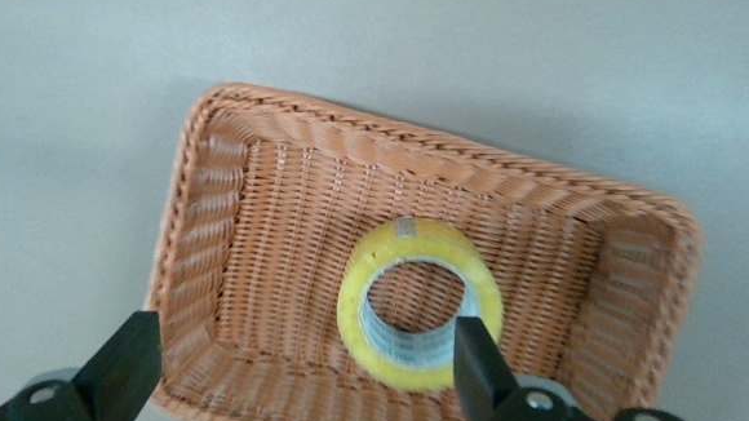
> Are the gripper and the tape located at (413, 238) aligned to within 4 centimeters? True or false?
False.
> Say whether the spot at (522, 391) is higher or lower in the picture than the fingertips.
Lower.
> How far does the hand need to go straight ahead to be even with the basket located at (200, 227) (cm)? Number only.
20.4
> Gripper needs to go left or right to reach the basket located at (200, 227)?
left
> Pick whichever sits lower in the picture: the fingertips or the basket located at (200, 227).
The fingertips.
